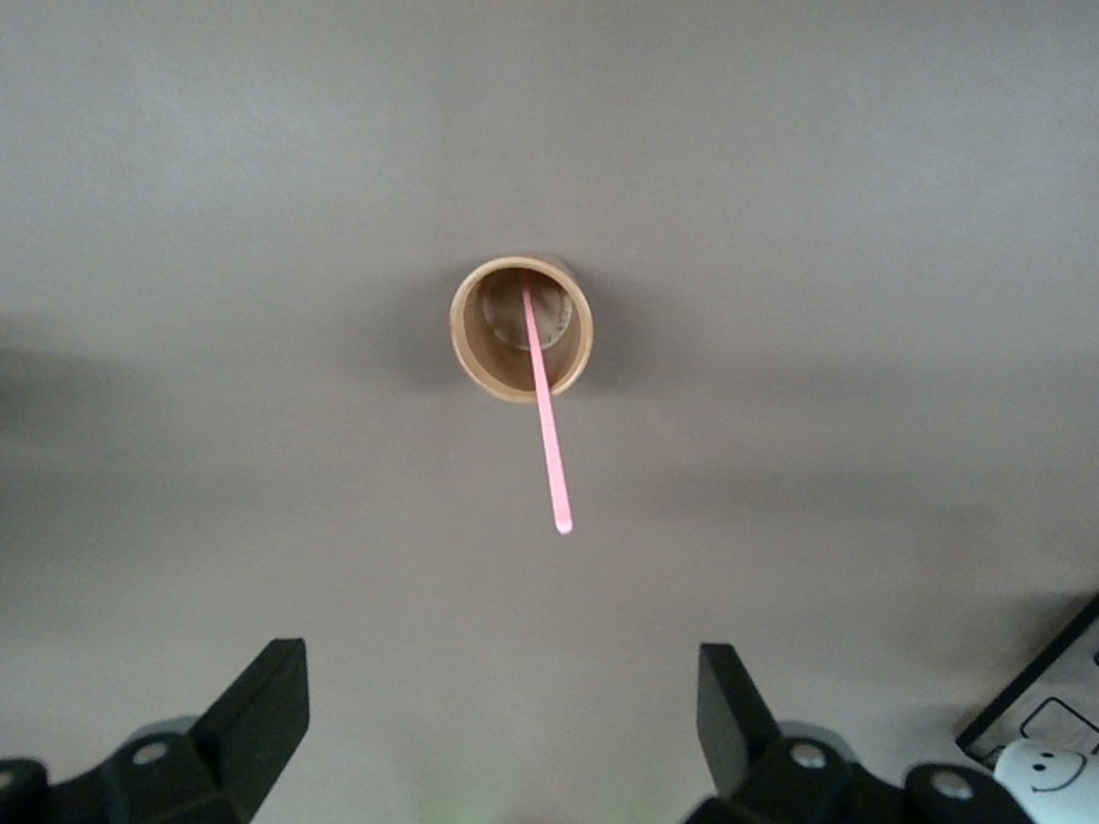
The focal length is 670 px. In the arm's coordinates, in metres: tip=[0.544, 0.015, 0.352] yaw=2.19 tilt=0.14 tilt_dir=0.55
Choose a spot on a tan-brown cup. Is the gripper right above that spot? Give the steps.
Tan-brown cup: pixel (502, 369)
Spot straight below the gripper: (538, 376)
Offset right in the picture ≈ -0.022 m
Offset up in the picture ≈ 0.021 m
Picture right, in the arm's axes = (cos(yaw), sin(yaw)) = (cos(2.19), sin(2.19)) = (-0.580, 0.814)
Picture up, in the arm's axes = (-sin(yaw), cos(yaw)) = (-0.814, -0.580)
Move = offset right × picture right + offset up × picture up = -0.022 × (-0.580, 0.814) + 0.021 × (-0.814, -0.580) = (-0.004, -0.030) m
New position = tip + move = (0.544, 0.015) + (-0.004, -0.030) = (0.540, -0.015) m
Length of the move = √((-0.004)² + (-0.030)²) = 0.030 m
Lined up (within 0.02 m)? 0.030 ≥ 0.02, so no
